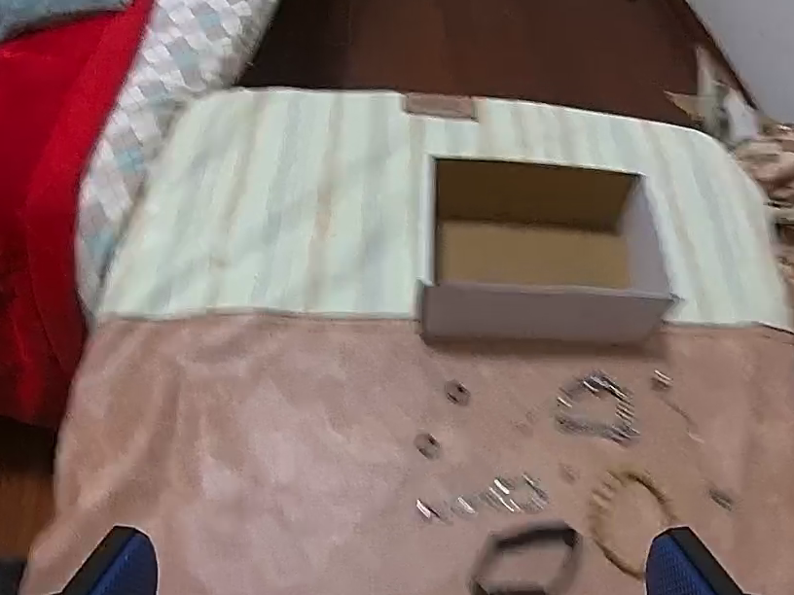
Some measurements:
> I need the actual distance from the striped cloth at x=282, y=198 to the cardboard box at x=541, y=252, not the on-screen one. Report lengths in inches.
8.8 inches.
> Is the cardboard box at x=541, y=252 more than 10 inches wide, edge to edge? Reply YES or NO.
NO.
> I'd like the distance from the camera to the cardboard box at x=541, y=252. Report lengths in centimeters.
47.8 centimeters.
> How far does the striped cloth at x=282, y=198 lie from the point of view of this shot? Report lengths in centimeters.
49.8 centimeters.
